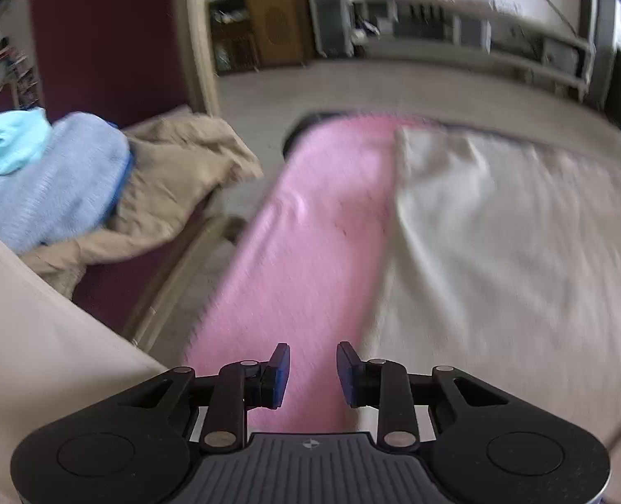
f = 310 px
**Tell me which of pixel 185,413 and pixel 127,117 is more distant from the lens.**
Pixel 127,117.

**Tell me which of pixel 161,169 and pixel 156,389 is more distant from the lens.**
Pixel 161,169.

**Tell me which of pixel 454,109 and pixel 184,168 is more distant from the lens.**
Pixel 454,109.

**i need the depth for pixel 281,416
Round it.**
About 6 inches.

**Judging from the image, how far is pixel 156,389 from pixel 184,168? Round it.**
About 7 inches.

